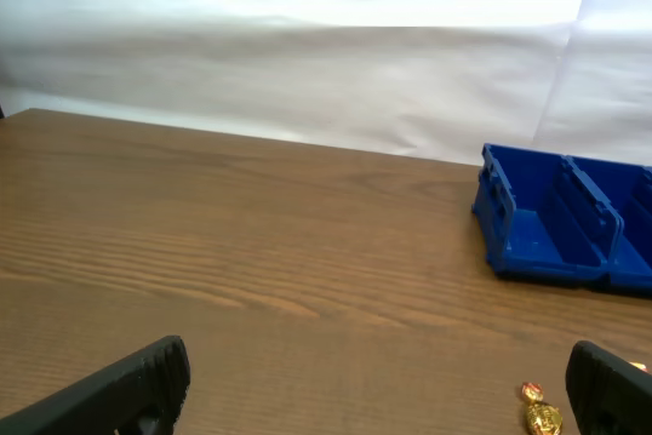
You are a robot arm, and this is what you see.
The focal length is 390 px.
State the lateral offset of the gold candy seen at <543, 416> with respect to the gripper tips.
A. right 109 mm B. left 109 mm
Answer:
A.
In the wrist camera image, does the gripper need to move up or down to point straight at the gold candy seen at <543, 416>?
A. up B. down
Answer:
B.
If the gripper moves 50 mm in the direction it points, is it still short of the gold candy seen at <543, 416>, or not?
A. No B. Yes
Answer:
B.
